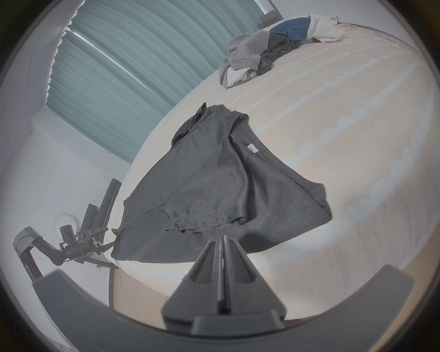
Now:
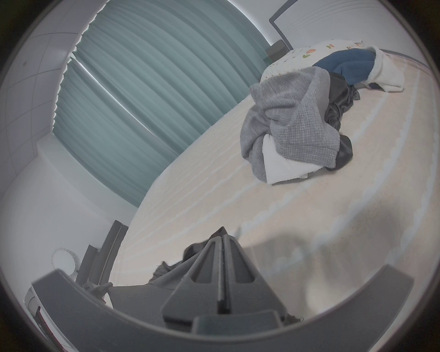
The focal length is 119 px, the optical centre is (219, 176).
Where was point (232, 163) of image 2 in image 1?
[214, 90]
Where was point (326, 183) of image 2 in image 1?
[255, 79]
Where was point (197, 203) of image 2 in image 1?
[189, 115]
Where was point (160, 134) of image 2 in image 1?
[155, 90]
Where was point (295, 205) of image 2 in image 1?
[238, 90]
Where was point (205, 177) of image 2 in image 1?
[195, 104]
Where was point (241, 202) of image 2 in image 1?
[215, 100]
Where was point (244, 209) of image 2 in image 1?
[216, 101]
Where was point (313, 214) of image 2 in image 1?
[245, 89]
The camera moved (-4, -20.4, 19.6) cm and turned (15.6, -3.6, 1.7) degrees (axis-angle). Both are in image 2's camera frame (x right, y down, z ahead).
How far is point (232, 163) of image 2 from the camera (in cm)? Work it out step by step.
Same point in image 1: (214, 90)
Lens distortion: too large to triangulate
Estimated depth ≈ 35.2 cm
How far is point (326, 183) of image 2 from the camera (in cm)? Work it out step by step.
Same point in image 1: (255, 79)
Lens distortion: too large to triangulate
Estimated depth ≈ 13.5 cm
